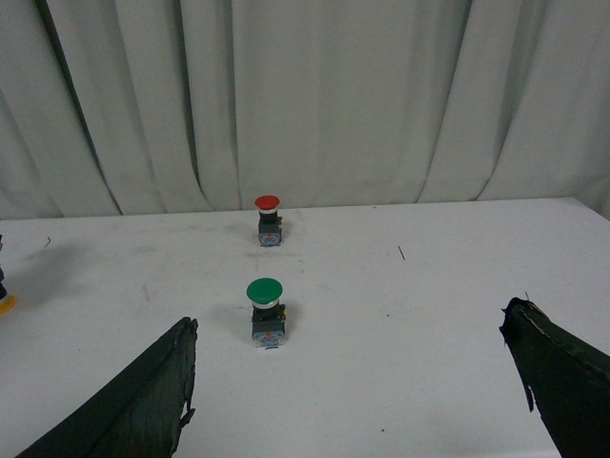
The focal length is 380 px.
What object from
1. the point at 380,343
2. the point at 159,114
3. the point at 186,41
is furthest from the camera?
the point at 159,114

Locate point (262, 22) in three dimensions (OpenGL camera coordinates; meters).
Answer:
(-0.061, 0.296, -0.529)

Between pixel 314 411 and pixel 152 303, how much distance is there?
26.5 centimetres

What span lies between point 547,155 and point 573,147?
4.3cm

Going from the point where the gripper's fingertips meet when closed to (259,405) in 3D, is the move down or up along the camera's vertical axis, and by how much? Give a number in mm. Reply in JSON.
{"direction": "down", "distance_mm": 146}

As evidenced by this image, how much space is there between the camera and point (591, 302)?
48.5 cm

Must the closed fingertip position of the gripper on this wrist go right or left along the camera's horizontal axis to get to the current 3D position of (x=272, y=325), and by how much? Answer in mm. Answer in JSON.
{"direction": "left", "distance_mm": 44}

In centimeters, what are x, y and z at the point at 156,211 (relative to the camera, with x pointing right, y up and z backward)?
(-28.3, 4.2, -71.8)

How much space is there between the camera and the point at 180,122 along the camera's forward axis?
1.977 ft

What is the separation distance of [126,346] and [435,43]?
59.0 centimetres

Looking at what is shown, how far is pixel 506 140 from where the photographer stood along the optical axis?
25.39 inches

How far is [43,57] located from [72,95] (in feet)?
0.201

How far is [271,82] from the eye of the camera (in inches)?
22.67

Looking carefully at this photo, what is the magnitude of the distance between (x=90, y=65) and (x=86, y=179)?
7.99 inches

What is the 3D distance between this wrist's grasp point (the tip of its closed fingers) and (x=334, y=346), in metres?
0.349

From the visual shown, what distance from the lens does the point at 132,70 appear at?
548mm

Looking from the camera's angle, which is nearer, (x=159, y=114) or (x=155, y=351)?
(x=155, y=351)

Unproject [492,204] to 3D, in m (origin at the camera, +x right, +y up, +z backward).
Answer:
(0.356, 0.055, -0.721)

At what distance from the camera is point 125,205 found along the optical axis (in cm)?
70.4

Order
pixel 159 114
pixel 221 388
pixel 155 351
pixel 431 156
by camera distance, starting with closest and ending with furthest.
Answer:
pixel 155 351 → pixel 221 388 → pixel 159 114 → pixel 431 156

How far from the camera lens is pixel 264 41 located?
543mm

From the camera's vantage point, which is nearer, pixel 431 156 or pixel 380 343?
pixel 380 343

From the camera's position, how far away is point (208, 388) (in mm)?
388

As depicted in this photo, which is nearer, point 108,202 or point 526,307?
point 526,307

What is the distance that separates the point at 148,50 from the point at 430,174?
49.5cm

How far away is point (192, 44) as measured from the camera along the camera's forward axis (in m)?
0.538

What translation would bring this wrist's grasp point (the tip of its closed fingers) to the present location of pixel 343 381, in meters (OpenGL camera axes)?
(0.031, -0.130, -0.291)
